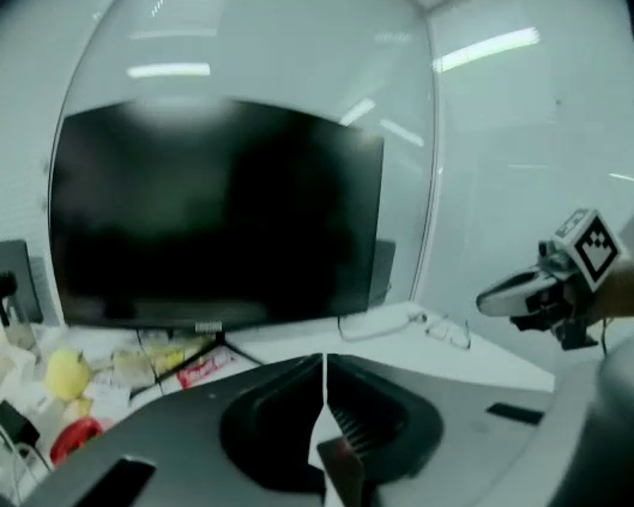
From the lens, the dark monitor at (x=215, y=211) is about 234 mm away.
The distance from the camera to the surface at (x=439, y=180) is 654 mm.
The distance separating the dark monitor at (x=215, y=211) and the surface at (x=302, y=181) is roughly 139 mm.
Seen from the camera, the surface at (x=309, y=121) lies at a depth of 269 mm.
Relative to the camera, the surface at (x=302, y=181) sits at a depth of 280 mm.
